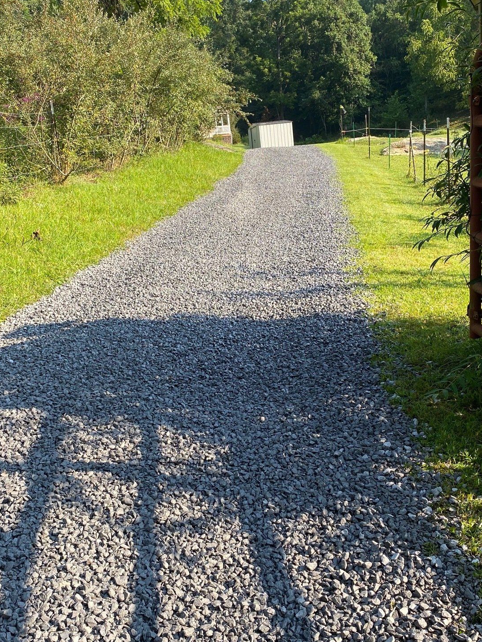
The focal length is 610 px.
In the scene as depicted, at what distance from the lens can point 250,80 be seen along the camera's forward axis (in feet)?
205

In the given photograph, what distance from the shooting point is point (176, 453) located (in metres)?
3.84

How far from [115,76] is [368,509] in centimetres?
1515

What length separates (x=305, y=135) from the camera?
6384 centimetres

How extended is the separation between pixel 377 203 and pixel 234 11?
6674 centimetres

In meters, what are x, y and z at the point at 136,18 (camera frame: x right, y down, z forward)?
(-3.15, -9.11, 19.03)

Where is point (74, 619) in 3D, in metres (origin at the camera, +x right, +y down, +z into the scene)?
(-0.72, 1.28, 2.53)

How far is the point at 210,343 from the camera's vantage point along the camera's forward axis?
5.75 m

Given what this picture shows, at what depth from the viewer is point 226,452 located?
12.5 ft

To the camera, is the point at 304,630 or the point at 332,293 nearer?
the point at 304,630

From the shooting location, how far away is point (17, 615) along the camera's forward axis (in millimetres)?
2567

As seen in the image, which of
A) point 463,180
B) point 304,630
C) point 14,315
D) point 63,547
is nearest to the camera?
point 304,630

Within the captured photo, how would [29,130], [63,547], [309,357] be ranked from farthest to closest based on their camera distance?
[29,130], [309,357], [63,547]

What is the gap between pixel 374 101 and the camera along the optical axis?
6115 centimetres

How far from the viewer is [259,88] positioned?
64.3m

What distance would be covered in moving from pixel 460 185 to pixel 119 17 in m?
25.3

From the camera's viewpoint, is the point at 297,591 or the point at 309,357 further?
the point at 309,357

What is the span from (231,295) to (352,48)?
192 feet

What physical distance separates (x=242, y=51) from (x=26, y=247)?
6262cm

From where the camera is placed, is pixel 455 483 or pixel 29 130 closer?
pixel 455 483

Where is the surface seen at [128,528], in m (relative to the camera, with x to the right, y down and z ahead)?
(-0.59, 1.09, 3.12)

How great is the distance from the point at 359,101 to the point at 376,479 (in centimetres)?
6054

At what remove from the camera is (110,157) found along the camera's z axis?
15.1 m
